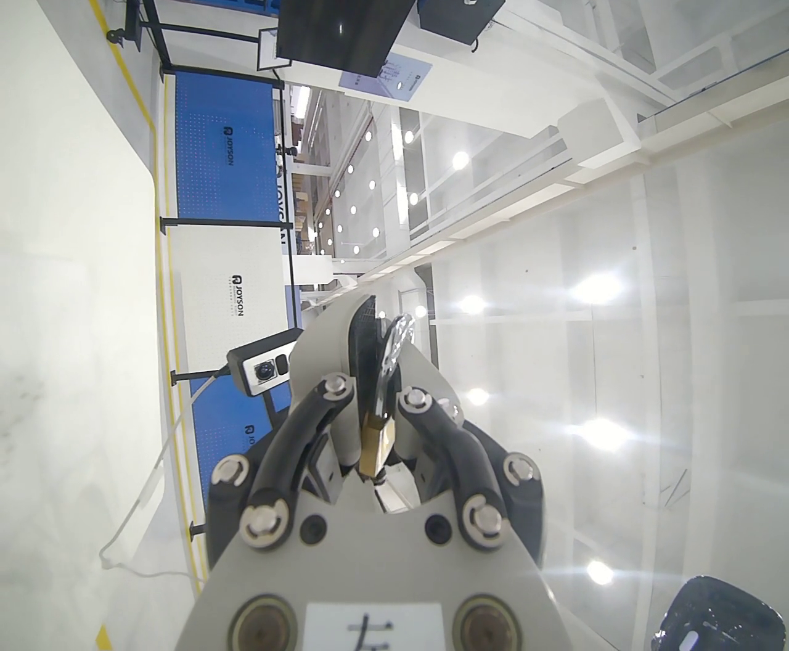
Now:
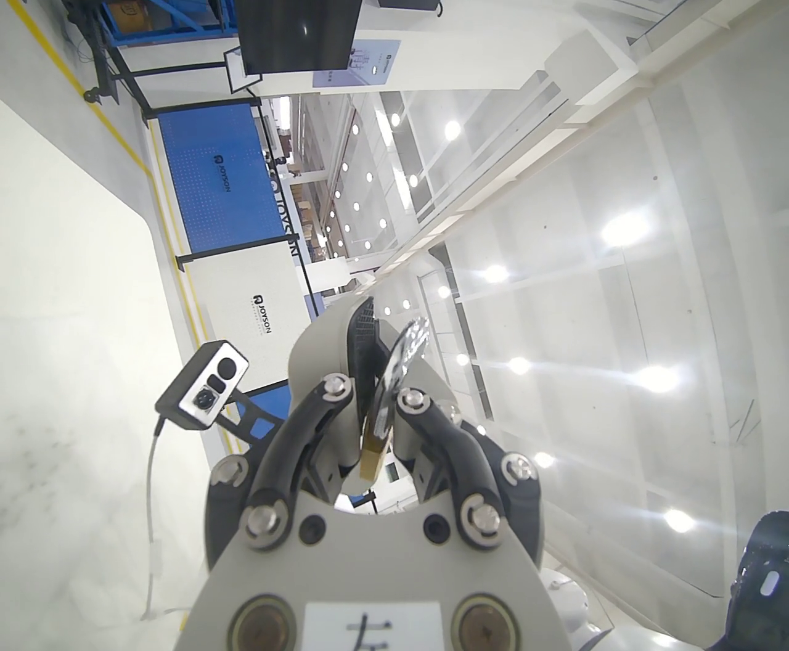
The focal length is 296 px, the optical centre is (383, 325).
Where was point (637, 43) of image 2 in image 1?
[645, 122]
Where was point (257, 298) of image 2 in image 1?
[236, 278]
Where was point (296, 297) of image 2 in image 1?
[276, 285]
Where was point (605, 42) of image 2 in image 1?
[616, 114]
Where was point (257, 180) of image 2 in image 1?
[262, 161]
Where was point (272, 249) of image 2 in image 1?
[262, 233]
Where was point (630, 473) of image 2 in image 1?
[562, 518]
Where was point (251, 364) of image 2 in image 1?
[215, 344]
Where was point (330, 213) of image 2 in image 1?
[326, 210]
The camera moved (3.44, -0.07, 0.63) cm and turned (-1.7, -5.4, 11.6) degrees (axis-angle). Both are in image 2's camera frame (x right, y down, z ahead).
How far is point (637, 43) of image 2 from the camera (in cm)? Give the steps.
In image 1: (645, 122)
Lens distortion: too large to triangulate
Estimated depth ~ 284.7 cm
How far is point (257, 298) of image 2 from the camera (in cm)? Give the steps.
In image 1: (236, 278)
Lens distortion: small
With the camera's turn undone = (236, 278) rotated by (1.7, 5.4, -11.6) degrees = (262, 298)
Shift in x = 262 - 257 = 5 px, too small to triangulate
Estimated depth ~ 299.9 cm
